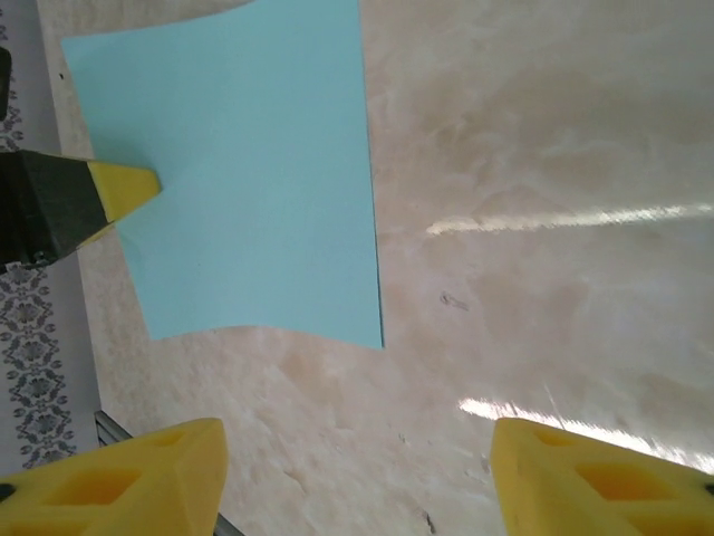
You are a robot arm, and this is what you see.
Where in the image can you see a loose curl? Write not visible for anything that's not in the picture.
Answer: not visible
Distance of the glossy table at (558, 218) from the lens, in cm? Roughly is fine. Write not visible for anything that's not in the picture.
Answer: 15 centimeters
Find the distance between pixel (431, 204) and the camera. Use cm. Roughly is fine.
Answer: 19 centimeters
